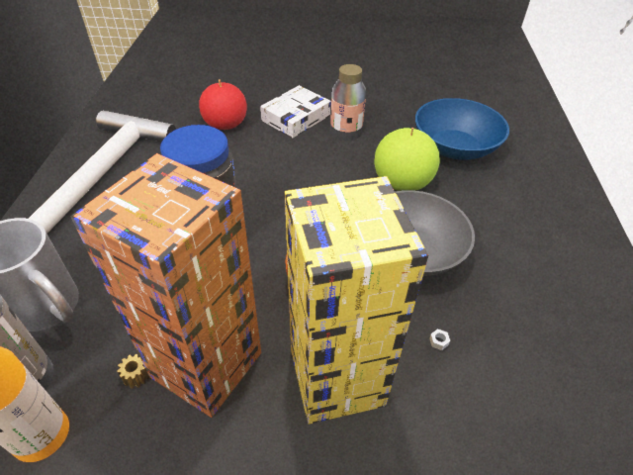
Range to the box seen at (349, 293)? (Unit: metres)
0.283

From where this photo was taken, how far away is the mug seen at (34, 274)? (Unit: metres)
0.417

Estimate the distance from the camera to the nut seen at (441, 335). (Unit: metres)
0.467

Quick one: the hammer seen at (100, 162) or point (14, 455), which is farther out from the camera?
hammer seen at (100, 162)

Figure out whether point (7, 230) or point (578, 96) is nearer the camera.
point (7, 230)

